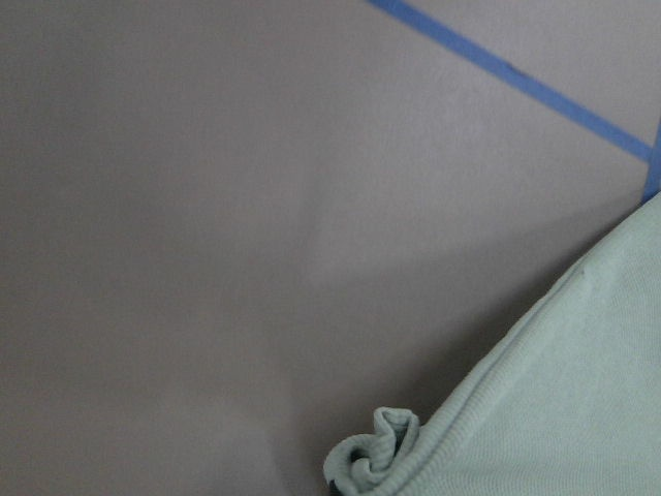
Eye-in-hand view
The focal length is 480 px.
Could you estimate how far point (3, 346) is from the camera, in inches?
Close to 6.6 in.
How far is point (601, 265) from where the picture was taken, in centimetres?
23.3 cm, roughly.
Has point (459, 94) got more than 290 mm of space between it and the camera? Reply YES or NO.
NO.
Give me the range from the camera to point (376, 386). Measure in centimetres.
The depth is 20.3 cm.
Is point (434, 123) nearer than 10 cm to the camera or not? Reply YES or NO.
NO.
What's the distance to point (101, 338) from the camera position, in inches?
Depth: 7.0 in.
